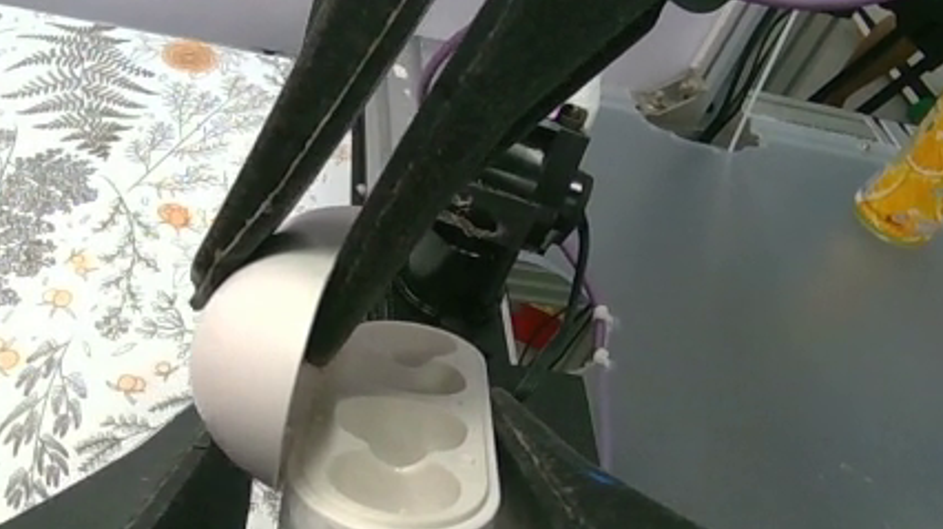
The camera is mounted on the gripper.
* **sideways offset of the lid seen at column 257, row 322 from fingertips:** left by 1 centimetre
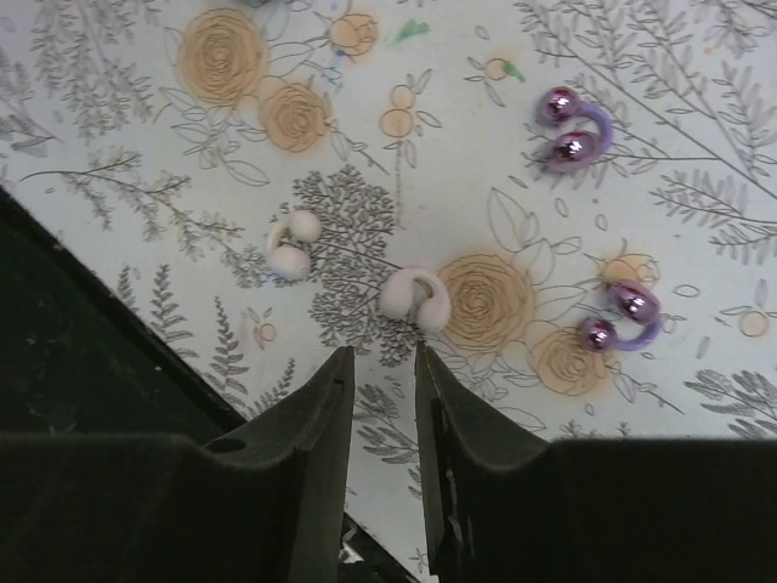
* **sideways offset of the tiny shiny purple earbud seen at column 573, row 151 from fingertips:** right by 6 centimetres
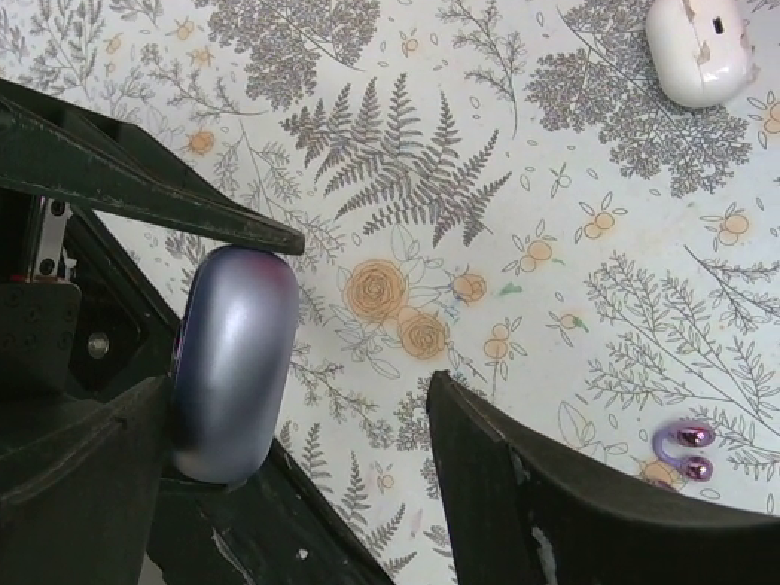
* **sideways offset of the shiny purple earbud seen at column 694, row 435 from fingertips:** right by 19 centimetres
